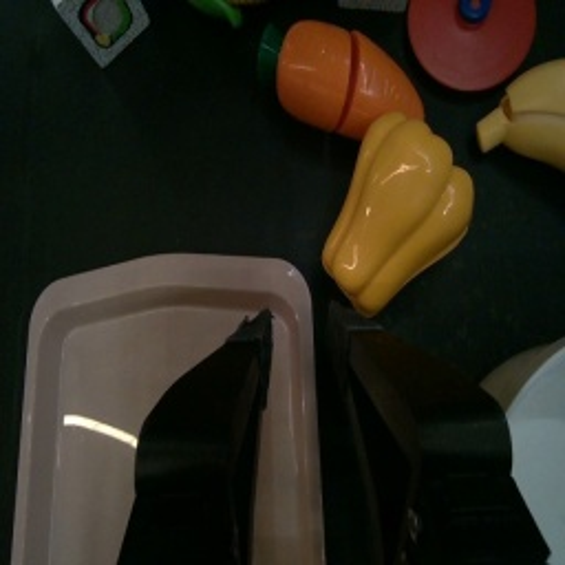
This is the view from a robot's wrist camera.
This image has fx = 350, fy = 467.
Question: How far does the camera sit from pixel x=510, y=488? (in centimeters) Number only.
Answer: 6.9

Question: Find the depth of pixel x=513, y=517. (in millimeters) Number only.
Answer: 65

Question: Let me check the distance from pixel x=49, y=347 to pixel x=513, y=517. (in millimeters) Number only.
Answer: 201

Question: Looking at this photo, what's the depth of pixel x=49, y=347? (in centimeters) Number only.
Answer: 17.9

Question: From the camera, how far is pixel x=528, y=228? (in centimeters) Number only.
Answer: 16.6

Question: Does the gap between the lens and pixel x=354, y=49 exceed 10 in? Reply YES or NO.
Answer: NO.

